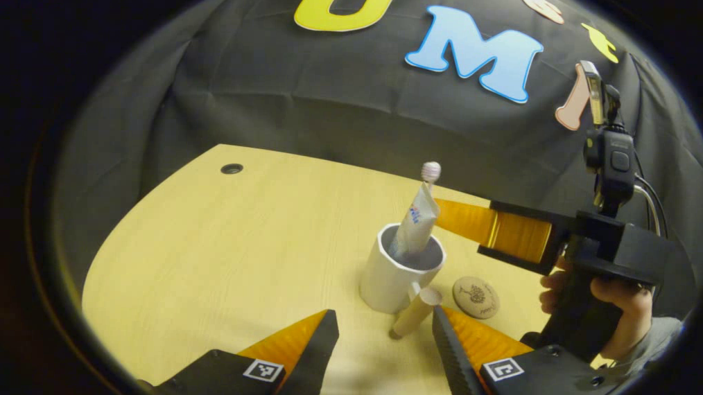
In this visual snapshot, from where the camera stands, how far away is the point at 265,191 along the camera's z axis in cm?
42.5

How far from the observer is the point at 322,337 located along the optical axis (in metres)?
0.103

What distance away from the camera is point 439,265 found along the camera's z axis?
21.1cm

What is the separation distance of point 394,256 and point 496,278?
26.8cm

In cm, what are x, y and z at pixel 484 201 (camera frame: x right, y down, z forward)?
(42.4, 0.5, 61.8)

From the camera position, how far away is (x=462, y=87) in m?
0.476

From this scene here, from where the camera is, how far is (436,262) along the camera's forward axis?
22.8 centimetres

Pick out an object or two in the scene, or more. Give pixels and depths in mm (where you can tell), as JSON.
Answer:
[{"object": "toothpaste tube", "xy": [418, 224], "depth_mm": 191}, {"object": "wooden table", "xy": [220, 254], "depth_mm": 272}, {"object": "toothbrush", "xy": [431, 170]}, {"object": "wooden handle", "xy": [418, 310], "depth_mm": 172}, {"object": "white cup", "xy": [387, 280], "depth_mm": 211}, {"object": "round wooden coaster", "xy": [475, 296], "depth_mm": 284}]

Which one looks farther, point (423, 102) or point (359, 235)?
point (423, 102)

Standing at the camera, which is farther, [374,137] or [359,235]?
[374,137]

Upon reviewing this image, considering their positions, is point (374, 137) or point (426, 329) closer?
point (426, 329)

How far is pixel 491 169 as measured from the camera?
59.0cm

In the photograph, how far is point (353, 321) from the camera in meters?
0.230

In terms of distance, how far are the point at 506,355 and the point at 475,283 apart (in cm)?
30.6

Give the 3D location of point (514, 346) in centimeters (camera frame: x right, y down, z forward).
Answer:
(7.6, 8.1, 6.0)

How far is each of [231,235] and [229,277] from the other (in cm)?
8.5

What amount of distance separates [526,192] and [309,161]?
0.727 metres

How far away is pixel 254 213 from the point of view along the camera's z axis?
0.363 metres
